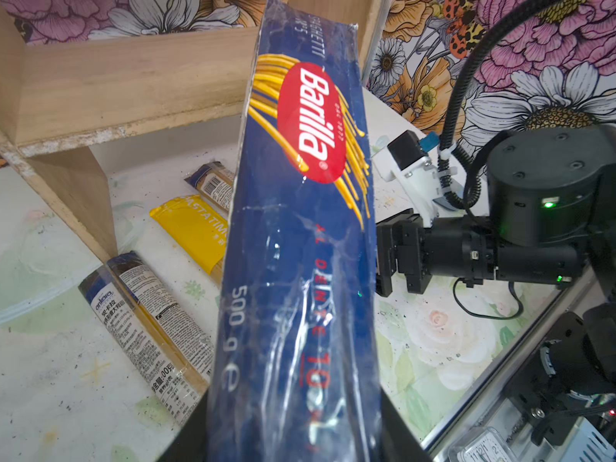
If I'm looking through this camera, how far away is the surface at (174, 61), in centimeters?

32.5

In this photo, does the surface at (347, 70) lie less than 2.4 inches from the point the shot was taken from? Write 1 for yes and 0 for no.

0

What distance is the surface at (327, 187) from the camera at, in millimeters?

97

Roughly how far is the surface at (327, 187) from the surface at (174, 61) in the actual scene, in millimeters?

351

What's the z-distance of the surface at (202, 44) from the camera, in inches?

14.2

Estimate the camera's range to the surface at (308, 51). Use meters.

0.135

